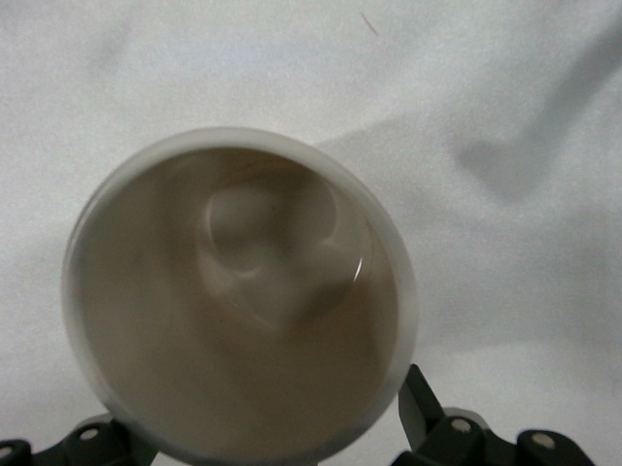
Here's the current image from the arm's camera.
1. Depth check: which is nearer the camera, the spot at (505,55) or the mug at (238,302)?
The spot at (505,55).
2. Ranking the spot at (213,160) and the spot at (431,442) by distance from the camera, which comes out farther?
The spot at (213,160).
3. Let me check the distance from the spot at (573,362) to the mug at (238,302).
15.4 centimeters.
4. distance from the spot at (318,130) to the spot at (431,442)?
12.3 centimeters.
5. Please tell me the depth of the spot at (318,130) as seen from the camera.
16.4 centimeters.
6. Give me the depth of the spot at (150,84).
17.0 centimeters.
